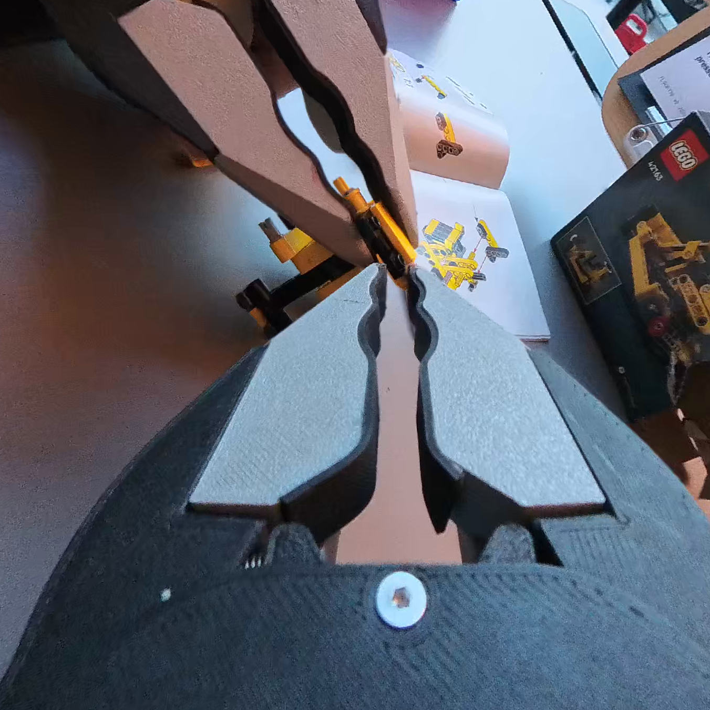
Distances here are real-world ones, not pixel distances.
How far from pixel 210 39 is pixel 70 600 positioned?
13.4 cm

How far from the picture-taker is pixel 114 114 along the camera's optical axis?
0.200m

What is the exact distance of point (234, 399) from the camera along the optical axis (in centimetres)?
8.6

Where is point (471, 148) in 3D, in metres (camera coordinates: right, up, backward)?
(0.081, 0.143, -0.270)

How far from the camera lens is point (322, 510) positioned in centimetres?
7.2

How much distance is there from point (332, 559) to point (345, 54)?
0.176m

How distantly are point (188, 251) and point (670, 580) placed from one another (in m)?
0.192

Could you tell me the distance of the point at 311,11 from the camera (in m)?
0.120

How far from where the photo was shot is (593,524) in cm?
6.2

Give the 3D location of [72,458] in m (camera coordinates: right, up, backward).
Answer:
(-0.089, -0.032, -0.152)

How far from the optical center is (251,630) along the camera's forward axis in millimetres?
52

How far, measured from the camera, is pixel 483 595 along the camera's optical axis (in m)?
0.052

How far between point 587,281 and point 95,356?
282 millimetres

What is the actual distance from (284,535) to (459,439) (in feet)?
0.104

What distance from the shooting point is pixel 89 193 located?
183 mm

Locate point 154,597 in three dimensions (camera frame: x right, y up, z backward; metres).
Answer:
(-0.025, -0.030, -0.060)

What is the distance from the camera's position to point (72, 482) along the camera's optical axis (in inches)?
5.89
